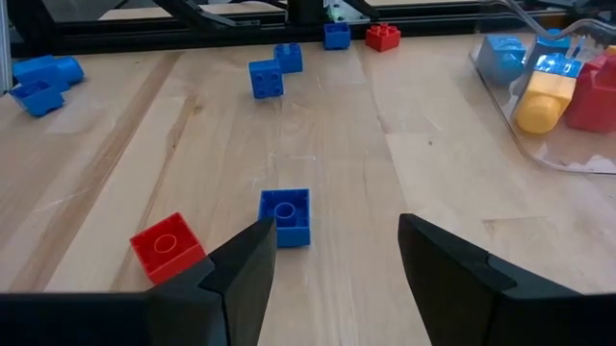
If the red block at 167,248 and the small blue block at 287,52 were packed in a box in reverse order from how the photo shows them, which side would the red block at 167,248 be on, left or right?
right

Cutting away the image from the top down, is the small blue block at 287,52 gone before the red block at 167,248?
yes

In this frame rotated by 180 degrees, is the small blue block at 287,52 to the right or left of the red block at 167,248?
left

